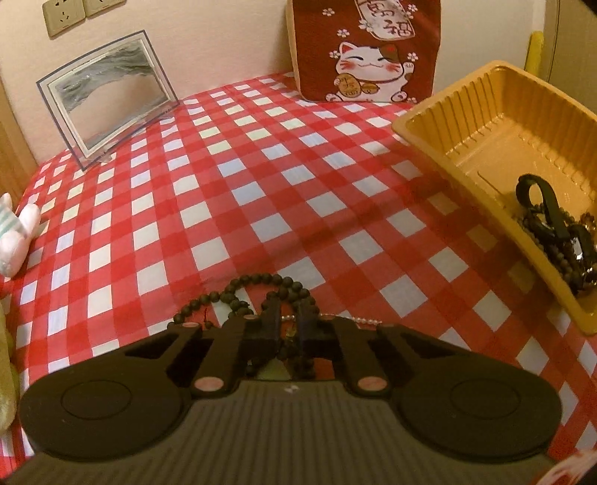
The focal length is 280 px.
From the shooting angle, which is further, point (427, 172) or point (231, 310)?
point (427, 172)

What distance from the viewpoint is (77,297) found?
19.4 cm

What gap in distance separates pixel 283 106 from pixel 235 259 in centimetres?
28.9

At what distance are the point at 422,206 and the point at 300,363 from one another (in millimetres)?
177

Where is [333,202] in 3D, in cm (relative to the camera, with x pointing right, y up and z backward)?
(3.8, 3.1, -24.9)

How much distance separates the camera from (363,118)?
358 mm

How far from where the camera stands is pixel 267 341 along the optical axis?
0.09m

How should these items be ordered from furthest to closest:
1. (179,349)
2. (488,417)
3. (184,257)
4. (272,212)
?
(272,212)
(184,257)
(179,349)
(488,417)

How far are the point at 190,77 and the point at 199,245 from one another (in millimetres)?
422

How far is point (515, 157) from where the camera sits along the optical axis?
0.23 metres

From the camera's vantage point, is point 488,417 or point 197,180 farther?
point 197,180

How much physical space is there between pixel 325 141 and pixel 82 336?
0.33 metres

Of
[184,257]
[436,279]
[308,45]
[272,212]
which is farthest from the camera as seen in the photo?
[308,45]

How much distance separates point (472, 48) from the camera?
671 millimetres

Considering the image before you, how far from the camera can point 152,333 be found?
0.570 feet

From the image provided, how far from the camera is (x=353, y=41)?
328 millimetres

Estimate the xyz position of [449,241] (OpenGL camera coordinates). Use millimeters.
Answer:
(135, -4, -210)

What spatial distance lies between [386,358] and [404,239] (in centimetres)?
15.7

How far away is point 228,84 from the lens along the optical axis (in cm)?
50.9

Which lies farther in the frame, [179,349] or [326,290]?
[326,290]

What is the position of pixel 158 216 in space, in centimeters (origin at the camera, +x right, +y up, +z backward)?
(-13.1, 2.0, -25.4)

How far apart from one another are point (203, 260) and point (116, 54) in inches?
15.52

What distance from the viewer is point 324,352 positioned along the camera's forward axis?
0.09 m
